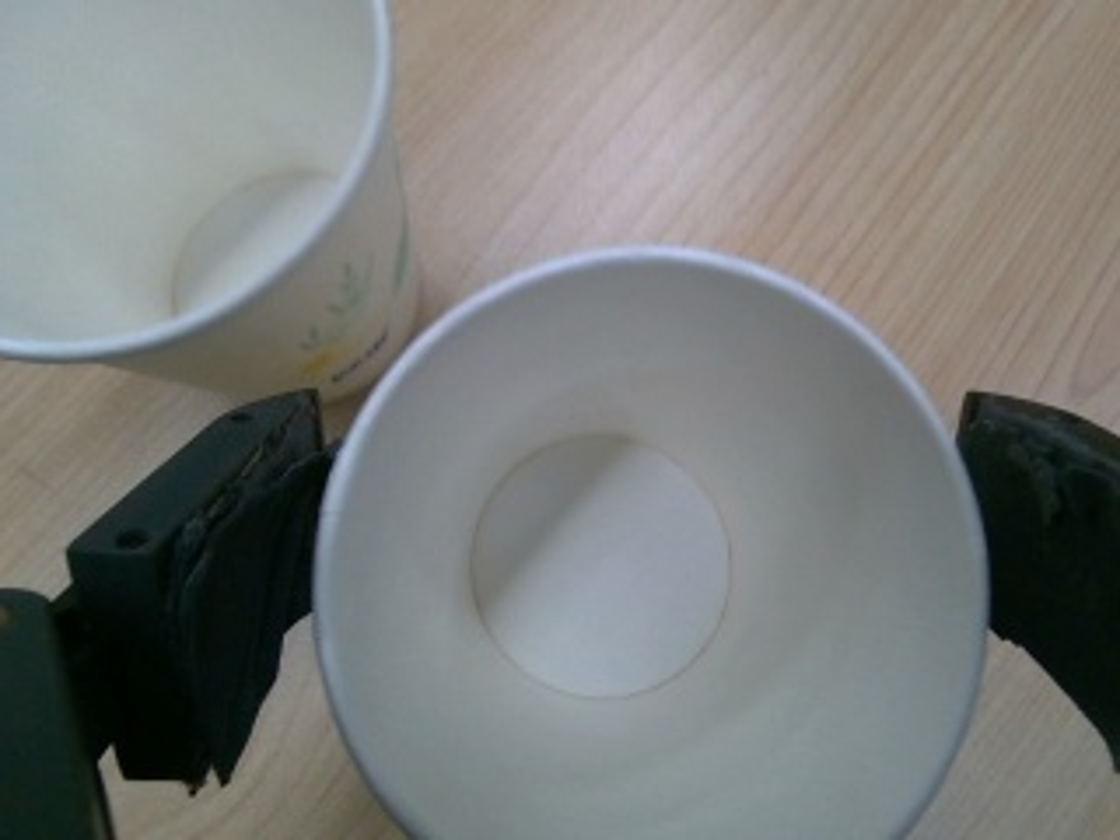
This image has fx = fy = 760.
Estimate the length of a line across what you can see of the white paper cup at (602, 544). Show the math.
True size ≈ 6.8 cm
Opposite edges: (320, 544), (981, 544)
Apparent size = 981 − 320 = 661 px
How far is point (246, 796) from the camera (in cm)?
14.8
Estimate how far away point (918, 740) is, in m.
0.07
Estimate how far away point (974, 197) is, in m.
0.17
